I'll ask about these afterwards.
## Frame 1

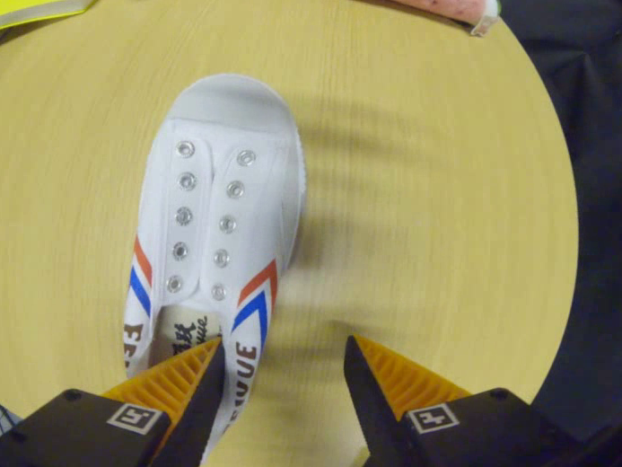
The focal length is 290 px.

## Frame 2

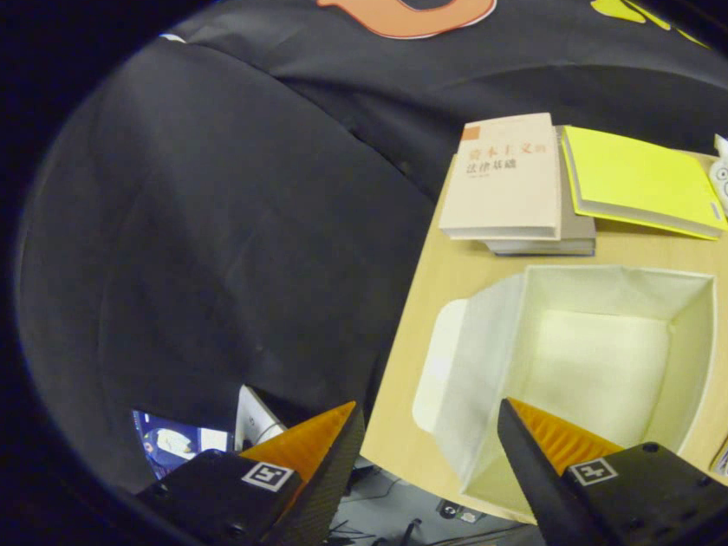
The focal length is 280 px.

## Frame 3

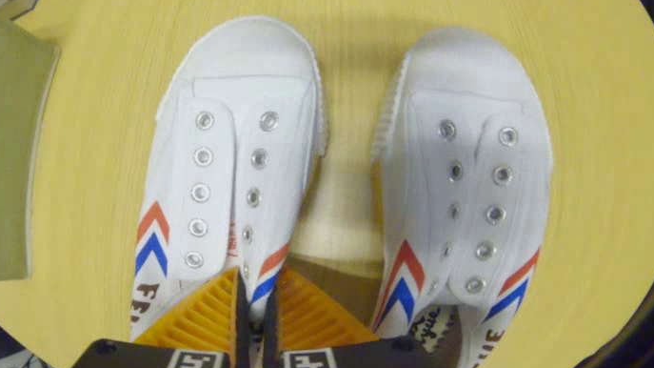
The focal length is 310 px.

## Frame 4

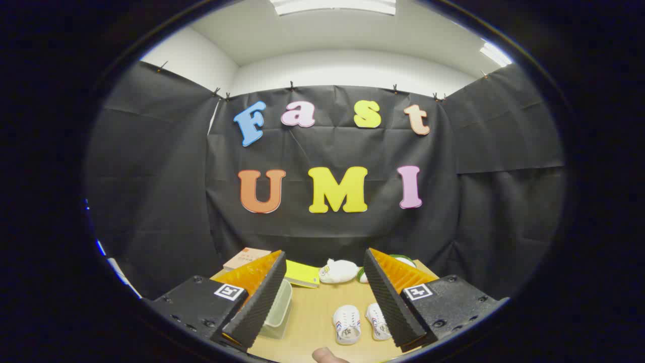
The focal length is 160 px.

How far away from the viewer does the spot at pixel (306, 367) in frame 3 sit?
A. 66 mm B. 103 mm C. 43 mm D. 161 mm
A
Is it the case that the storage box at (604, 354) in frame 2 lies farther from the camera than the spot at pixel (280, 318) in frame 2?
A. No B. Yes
A
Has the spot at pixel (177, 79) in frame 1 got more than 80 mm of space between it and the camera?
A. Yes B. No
A
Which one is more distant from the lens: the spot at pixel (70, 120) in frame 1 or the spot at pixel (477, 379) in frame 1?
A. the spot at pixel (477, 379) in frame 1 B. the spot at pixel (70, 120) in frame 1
A
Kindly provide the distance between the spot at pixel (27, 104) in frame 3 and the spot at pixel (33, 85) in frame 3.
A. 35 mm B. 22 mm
B
